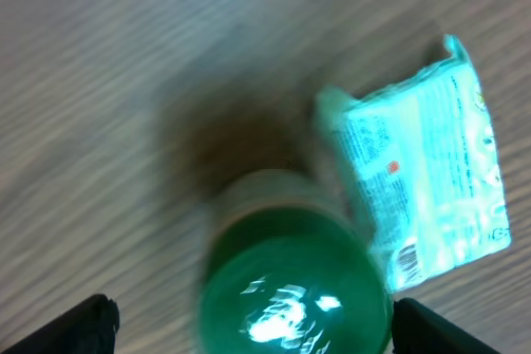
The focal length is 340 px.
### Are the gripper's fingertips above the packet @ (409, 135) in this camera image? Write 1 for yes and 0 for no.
0

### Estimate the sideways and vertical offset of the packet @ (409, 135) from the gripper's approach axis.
6.5 centimeters right, then 3.0 centimeters up

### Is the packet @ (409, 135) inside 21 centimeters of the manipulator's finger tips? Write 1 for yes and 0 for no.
1

